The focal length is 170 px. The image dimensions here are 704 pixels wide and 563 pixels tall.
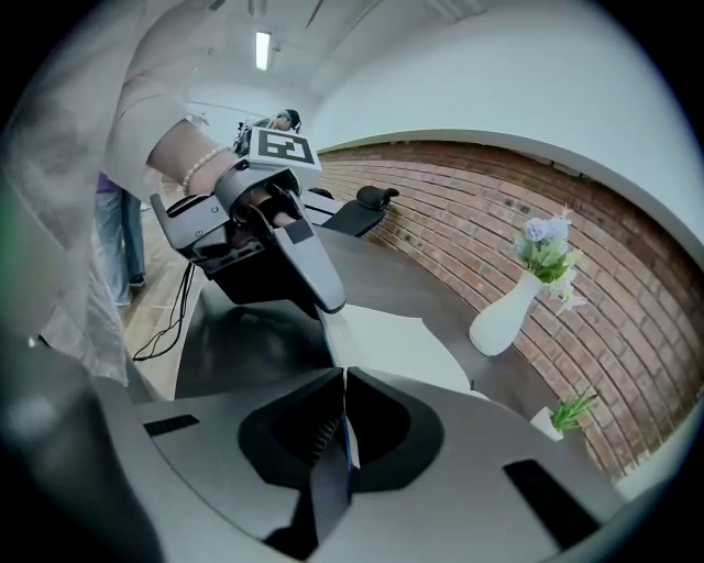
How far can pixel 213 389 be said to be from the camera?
0.320 feet

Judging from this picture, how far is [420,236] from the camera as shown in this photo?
84.1 centimetres

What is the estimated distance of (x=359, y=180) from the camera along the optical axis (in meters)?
1.388

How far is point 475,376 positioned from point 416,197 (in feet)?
3.131

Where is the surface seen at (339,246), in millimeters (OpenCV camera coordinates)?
(-28, -127, 529)

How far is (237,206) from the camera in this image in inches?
4.26

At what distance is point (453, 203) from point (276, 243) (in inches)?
34.93

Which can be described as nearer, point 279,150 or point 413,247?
point 279,150

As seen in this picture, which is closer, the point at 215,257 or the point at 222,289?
the point at 215,257

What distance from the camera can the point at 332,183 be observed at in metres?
1.866

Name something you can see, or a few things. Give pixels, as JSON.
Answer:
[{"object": "white vase", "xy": [504, 313]}, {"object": "brick wall", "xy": [616, 254]}]

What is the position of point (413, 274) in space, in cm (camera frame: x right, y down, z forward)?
(25.1, -4.5, 61.6)

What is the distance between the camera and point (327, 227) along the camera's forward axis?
1.078 meters

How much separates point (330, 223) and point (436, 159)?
30.27 inches

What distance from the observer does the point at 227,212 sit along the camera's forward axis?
0.105m

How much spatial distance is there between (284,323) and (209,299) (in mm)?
98

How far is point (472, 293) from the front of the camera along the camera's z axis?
603 mm
